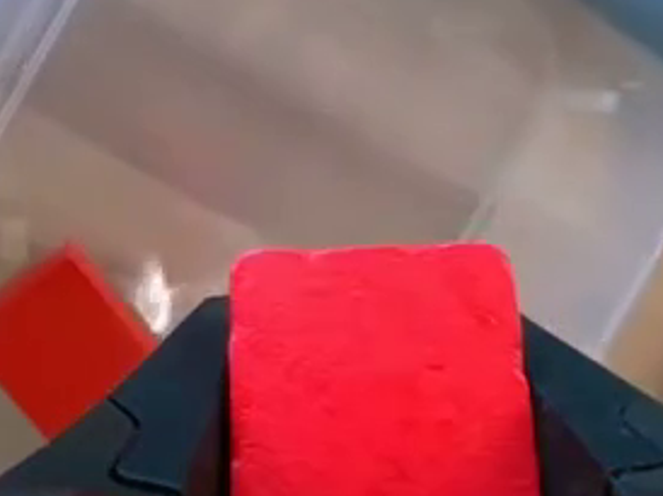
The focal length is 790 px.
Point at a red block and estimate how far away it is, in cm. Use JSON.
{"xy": [385, 460], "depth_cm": 7.7}
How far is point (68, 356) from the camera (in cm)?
17.4
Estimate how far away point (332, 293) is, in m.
0.083
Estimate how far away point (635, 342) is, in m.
0.240
